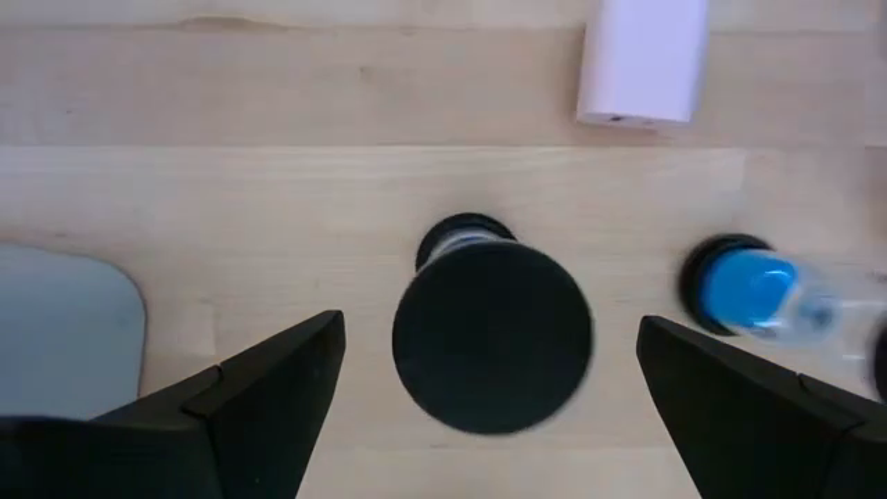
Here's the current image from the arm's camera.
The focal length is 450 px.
To touch the white plug block at pixel x=647, y=33, would the camera have to travel farther than the black round cap at pixel x=491, y=345 is from it? yes
If the black round cap at pixel x=491, y=345 tows the white plug block at pixel x=647, y=33 behind it, which way is the pair heading in the image, left or right? left
By the rule that equal-sized things look smaller with distance, which of two equal-sized objects at these positions would seem smallest, the white plug block at pixel x=647, y=33 or the black round cap at pixel x=491, y=345? the white plug block
To pan the camera from the white plug block at pixel x=647, y=33 toward the black round cap at pixel x=491, y=345, which way should it not turn, right or left? right
